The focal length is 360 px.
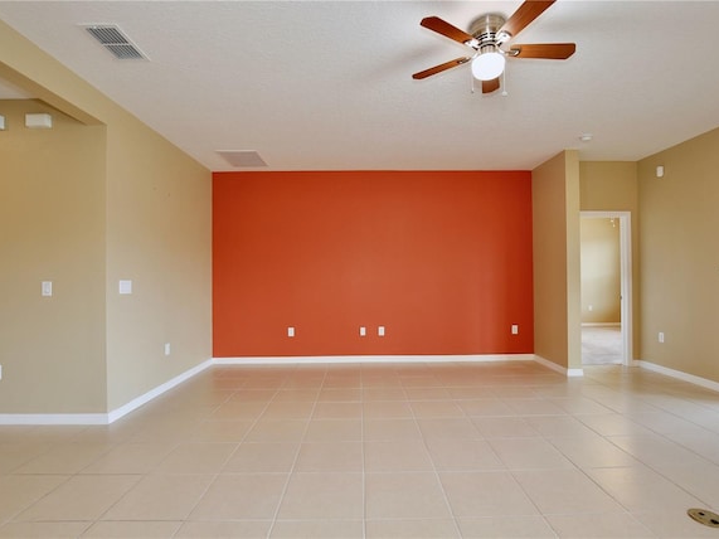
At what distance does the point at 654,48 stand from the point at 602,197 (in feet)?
9.74

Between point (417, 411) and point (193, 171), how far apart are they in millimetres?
4072

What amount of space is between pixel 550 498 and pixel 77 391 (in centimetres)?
370

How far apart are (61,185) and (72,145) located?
36 cm

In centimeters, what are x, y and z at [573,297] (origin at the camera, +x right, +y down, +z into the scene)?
(266, 35, 442)

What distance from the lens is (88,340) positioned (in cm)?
310

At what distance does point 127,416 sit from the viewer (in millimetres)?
3309

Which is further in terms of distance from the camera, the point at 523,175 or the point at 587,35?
the point at 523,175

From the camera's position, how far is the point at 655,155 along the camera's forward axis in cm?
469

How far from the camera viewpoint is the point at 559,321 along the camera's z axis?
4622mm

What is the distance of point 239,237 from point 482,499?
14.8ft

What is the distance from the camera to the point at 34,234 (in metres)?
3.11

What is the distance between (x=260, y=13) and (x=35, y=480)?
3.19 metres

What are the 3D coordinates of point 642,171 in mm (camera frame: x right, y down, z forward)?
(3904, -1344, 4904)

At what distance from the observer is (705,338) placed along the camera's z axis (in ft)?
13.2

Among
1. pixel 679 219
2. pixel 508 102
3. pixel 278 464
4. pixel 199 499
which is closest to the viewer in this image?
pixel 199 499

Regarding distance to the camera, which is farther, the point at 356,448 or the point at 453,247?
the point at 453,247

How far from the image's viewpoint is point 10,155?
10.2ft

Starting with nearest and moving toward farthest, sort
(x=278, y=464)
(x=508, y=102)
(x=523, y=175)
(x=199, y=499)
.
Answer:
(x=199, y=499) → (x=278, y=464) → (x=508, y=102) → (x=523, y=175)

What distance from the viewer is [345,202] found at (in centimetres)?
534

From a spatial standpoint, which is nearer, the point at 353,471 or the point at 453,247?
the point at 353,471

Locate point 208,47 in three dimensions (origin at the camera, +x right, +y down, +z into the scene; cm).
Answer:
(-102, -149, 241)

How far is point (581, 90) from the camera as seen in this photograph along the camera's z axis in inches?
118
